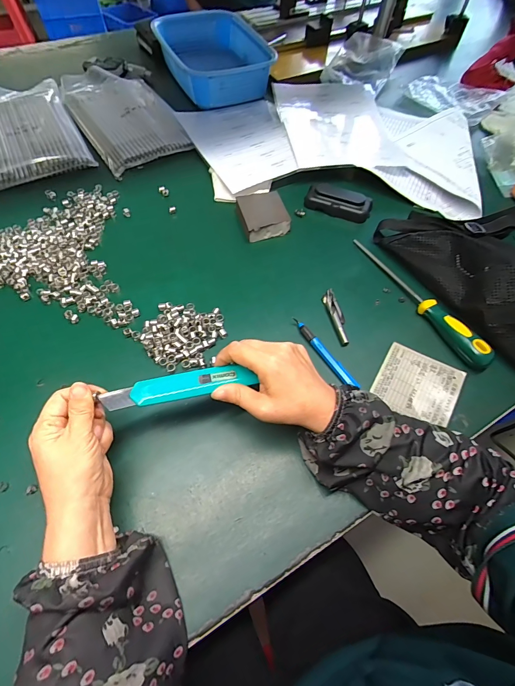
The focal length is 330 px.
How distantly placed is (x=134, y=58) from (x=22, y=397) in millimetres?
988

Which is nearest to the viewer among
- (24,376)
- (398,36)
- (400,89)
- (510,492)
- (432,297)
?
(510,492)

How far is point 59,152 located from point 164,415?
0.536 meters

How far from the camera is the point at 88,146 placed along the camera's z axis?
607mm

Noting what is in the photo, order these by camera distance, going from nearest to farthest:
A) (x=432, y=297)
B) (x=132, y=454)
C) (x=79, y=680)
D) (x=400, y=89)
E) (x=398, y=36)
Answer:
(x=79, y=680)
(x=132, y=454)
(x=432, y=297)
(x=400, y=89)
(x=398, y=36)

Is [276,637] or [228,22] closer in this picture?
[276,637]

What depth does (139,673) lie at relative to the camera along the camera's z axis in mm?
234

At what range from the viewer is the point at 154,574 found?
0.945 ft

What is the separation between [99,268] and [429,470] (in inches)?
18.41

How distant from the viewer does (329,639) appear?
381 millimetres

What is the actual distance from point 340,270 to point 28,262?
0.449 m

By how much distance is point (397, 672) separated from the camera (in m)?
0.245

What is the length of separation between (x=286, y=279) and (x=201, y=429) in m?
0.245

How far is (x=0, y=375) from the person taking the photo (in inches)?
15.18

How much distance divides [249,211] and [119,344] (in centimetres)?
28.1

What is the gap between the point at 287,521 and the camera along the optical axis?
0.320 metres

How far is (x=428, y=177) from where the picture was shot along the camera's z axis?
61.5 cm

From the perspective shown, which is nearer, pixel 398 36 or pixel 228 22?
pixel 228 22

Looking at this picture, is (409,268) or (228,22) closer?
(409,268)

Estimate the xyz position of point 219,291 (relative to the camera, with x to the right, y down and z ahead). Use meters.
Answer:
(-0.053, -0.072, 0.459)

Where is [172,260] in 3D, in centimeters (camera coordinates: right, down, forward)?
(-12.6, -12.2, 48.7)

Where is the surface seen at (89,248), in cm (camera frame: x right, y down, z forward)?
(-24.9, -14.0, 49.0)

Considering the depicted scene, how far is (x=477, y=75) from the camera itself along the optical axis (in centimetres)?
80.2
